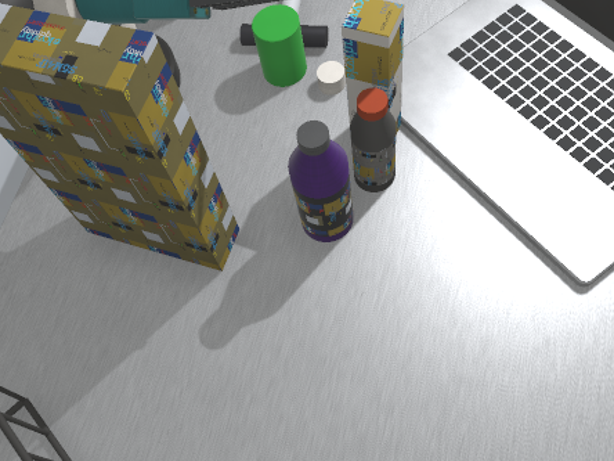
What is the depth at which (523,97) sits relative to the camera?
80.1 centimetres

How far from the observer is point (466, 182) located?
0.77m

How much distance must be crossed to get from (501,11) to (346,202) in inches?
13.58

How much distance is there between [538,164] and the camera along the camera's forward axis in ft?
2.49

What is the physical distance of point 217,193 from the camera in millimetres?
687

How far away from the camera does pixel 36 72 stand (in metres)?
0.49

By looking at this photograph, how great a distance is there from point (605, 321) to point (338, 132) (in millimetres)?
358

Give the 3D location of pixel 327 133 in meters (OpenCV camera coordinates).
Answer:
(0.018, -0.087, 0.623)

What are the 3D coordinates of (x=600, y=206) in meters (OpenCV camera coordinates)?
(0.306, -0.024, 0.729)

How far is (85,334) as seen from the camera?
0.74 metres

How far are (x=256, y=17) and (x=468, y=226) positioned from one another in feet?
1.13

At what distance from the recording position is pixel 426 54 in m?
0.84

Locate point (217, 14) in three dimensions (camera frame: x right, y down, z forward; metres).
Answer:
(-0.121, -0.291, 0.930)

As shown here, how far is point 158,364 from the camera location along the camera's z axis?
2.342ft

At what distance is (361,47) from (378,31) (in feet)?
0.09

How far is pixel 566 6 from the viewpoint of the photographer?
83.9cm
